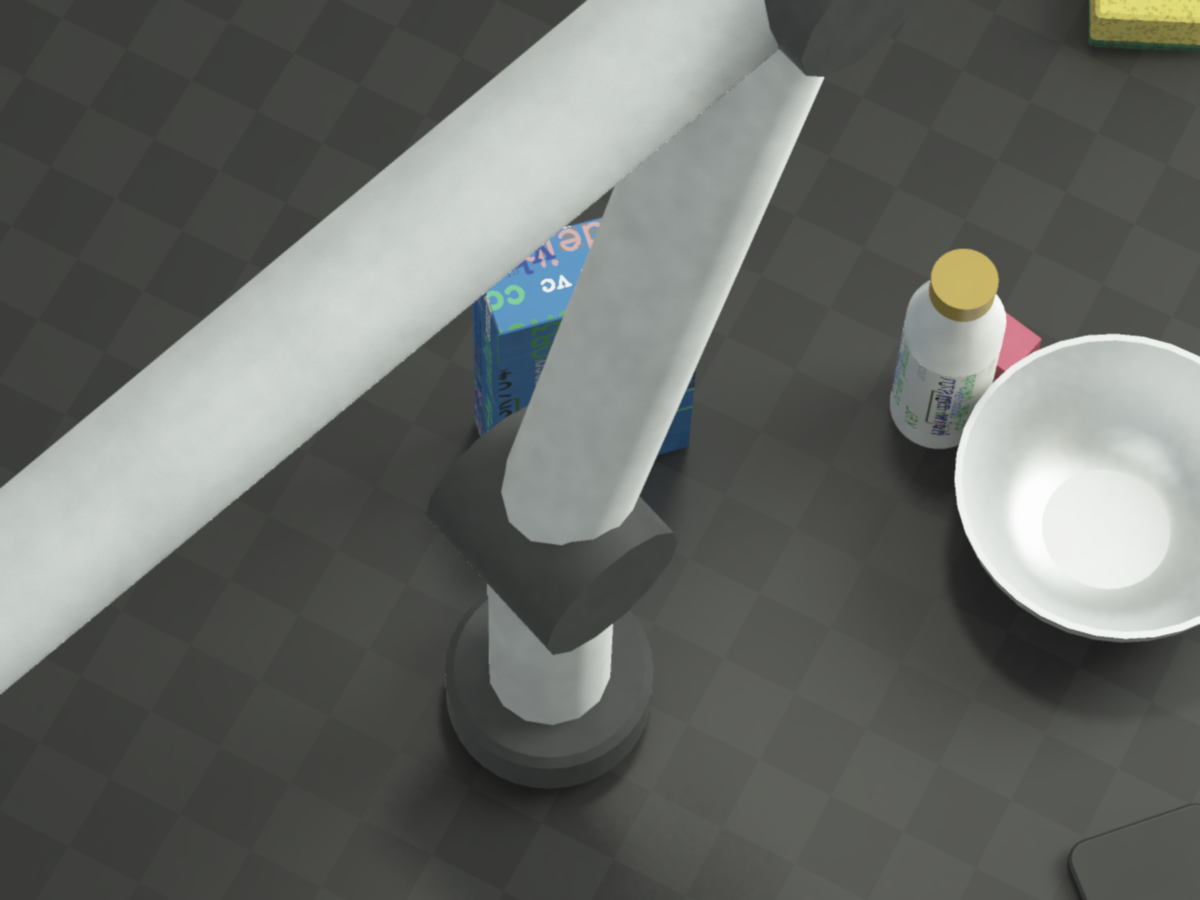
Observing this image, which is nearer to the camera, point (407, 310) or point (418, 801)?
point (407, 310)

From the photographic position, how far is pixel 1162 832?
1.936 metres

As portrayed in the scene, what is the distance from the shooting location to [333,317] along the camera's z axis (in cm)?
146.3

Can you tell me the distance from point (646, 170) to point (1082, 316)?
0.527 metres

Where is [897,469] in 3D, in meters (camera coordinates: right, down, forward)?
(0.140, 0.009, 2.015)

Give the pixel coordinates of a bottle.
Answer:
(948, 349)

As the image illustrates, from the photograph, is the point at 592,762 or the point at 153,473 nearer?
the point at 153,473

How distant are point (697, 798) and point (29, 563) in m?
0.548

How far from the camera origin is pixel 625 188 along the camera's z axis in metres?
1.589

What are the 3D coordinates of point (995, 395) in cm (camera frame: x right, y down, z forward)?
(18.3, -2.5, 197.3)

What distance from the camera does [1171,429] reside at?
200.5cm

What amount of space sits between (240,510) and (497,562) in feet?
0.893

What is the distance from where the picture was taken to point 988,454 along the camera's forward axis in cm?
198.6

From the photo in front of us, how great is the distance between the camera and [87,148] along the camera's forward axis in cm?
207.6

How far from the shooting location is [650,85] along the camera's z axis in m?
1.457

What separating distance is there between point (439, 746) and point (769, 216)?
31.4 centimetres

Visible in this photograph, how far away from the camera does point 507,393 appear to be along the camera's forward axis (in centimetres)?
189.8

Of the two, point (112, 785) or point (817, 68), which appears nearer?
point (817, 68)
